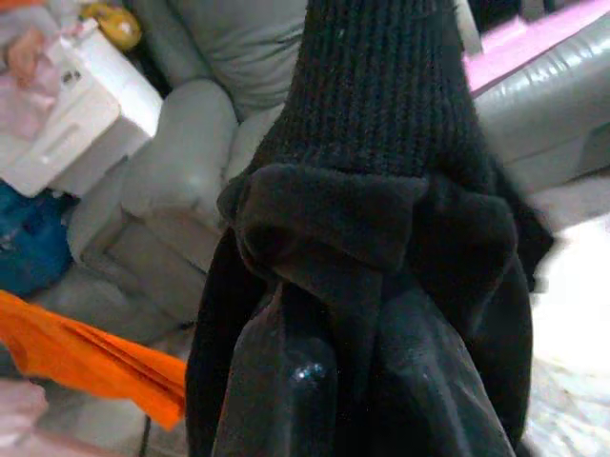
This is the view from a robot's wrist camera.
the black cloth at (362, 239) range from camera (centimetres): 6.2
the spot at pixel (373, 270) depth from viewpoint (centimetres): 6.2
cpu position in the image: No cpu in this image
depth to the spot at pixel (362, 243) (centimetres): 6.2
